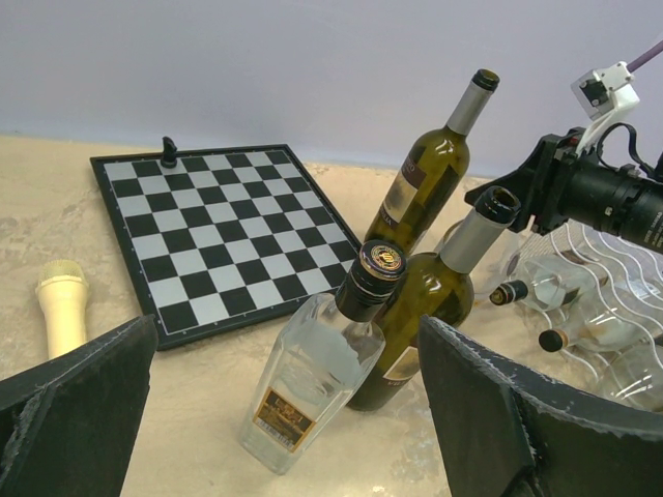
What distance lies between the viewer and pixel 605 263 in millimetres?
709

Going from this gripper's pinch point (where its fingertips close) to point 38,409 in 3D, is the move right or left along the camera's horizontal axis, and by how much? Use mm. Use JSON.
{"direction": "left", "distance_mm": 37}

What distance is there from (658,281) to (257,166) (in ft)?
2.105

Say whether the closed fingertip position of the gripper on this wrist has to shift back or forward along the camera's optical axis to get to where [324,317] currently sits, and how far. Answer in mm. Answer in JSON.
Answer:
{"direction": "forward", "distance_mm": 143}

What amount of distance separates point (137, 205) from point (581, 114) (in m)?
0.872

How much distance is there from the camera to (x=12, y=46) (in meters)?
0.551

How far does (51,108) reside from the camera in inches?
24.37

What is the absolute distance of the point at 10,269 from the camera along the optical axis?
0.471 m

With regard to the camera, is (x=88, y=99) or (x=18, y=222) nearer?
(x=18, y=222)

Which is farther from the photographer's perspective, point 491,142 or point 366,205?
point 491,142

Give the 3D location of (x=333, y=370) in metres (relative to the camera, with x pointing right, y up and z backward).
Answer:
(0.001, -0.081, -0.295)

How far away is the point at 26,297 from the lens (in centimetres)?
45.5

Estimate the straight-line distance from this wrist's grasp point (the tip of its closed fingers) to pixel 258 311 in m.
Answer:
0.378

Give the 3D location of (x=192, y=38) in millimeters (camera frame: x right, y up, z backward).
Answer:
(-194, 291, -608)

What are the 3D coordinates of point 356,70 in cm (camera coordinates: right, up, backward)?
(4.0, 28.3, -71.3)

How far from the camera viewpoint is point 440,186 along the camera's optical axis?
1.852 ft

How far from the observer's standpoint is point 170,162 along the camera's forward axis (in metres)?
0.636

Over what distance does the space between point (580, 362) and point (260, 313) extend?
0.475 meters

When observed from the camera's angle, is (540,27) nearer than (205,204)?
No

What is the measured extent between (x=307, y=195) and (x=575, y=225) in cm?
44.8

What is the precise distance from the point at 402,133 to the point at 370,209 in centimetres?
18.2

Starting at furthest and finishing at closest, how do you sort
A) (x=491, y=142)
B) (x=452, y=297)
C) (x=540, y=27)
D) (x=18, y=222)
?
(x=491, y=142) > (x=540, y=27) > (x=18, y=222) > (x=452, y=297)

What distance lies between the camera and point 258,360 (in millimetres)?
495

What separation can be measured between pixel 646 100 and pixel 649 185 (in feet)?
1.930

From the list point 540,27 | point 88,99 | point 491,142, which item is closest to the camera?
point 88,99

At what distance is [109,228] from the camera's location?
0.552 meters

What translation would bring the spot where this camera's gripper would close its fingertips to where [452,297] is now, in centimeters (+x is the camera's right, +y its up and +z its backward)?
(11.3, -1.5, -21.9)
